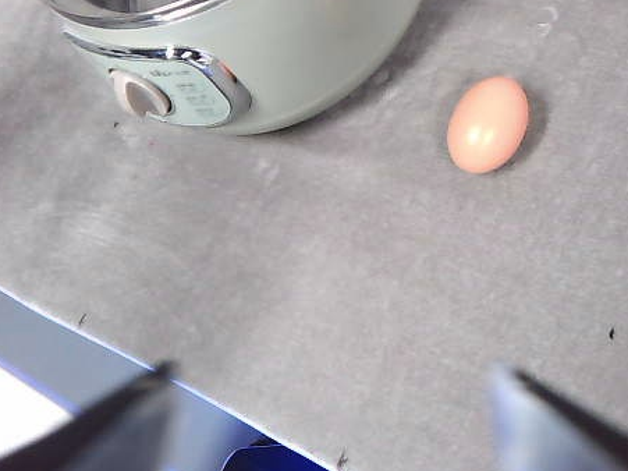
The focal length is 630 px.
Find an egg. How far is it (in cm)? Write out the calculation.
Position in the image: (490, 116)
Edges: (465, 170), (511, 78)
Size in the image = √((511 − 465)² + (170 − 78)²) = 103 px
Physical size ≈ 5.9 cm
Depth = focal length × physical size / size in the image = 630 × 5.9 / 103 = 36.1 cm
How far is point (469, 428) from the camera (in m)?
0.34
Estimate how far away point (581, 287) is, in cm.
34.5
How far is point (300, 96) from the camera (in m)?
0.39
